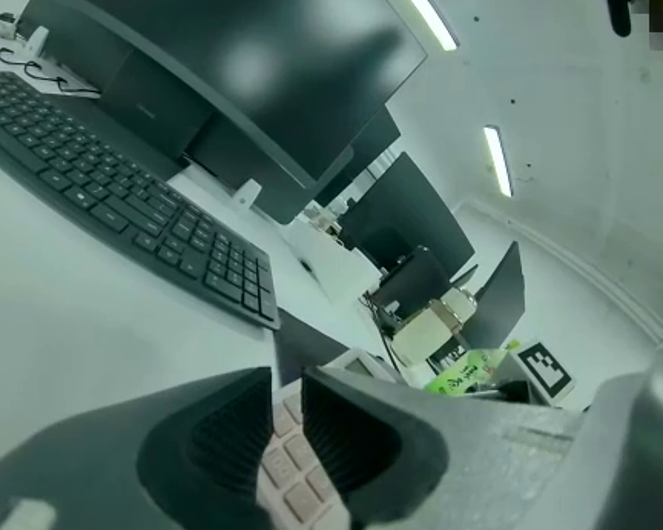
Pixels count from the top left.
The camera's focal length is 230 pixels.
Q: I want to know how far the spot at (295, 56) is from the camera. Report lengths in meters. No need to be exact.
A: Estimated at 0.23 meters.
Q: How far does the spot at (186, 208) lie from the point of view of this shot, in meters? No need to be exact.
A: Its depth is about 0.21 meters.
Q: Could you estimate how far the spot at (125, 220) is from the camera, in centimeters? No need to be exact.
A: I'd estimate 12 centimeters.
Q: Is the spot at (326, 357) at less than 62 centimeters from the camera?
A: Yep
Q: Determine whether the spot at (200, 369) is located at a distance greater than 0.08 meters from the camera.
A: Yep
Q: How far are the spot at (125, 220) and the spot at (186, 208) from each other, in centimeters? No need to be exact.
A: About 9 centimeters.
